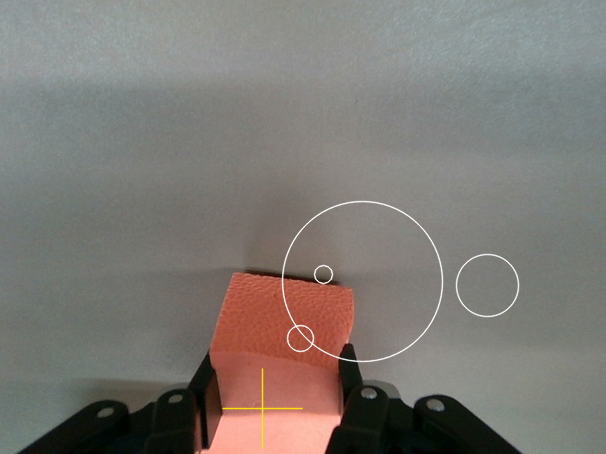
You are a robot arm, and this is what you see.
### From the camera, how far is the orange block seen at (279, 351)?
Around 13.3 centimetres.

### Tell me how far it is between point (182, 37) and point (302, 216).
9.3 centimetres or so.

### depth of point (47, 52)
15.4 centimetres or so.

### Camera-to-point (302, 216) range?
18.0 centimetres.

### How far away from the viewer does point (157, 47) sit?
It's 15.2 centimetres away.

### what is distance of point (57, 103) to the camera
Somewhere near 16.2 centimetres.

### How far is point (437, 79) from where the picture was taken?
The camera is 15.5 centimetres from point (437, 79).

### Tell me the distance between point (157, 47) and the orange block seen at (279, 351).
13.3 centimetres

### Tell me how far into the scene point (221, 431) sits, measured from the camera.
Roughly 14.3 centimetres from the viewpoint.

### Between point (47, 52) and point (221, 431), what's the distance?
About 17.3 centimetres, straight-line.

